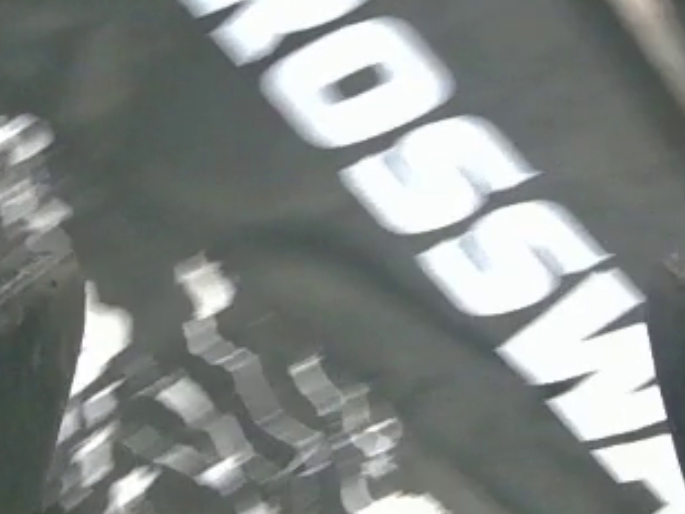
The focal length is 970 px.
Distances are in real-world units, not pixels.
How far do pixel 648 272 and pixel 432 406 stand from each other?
96mm

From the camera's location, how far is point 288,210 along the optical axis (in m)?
0.363

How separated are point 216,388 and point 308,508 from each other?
0.057 m

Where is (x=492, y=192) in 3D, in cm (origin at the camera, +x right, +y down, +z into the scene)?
(5.7, -2.5, 36.0)

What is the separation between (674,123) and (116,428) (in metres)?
0.245

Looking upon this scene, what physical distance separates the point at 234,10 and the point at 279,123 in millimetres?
47

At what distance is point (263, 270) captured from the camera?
14.65 inches

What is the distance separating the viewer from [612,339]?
36.6cm

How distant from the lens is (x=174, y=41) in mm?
365

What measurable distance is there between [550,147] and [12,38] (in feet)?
0.694

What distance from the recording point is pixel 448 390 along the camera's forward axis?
14.56 inches

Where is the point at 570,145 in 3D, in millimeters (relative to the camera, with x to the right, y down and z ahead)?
(87, -43, 362)

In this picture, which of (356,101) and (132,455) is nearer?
(356,101)

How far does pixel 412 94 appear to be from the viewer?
356 millimetres

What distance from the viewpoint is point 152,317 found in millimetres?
376

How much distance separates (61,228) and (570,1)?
21.6 centimetres

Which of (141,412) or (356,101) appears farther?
(141,412)

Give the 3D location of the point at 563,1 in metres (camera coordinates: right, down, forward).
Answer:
(0.086, -0.099, 0.365)

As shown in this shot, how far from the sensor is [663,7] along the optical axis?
36.6 cm

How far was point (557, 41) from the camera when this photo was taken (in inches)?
14.30
